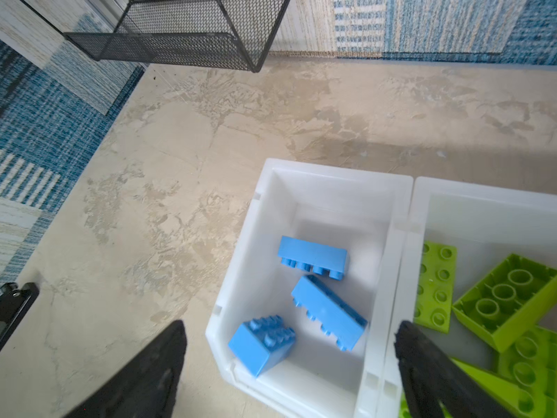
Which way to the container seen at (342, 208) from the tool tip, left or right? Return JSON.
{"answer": "right"}
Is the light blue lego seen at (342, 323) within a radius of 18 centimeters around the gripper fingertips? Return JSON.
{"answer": true}
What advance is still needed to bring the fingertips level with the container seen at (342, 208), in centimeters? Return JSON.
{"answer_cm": 14}
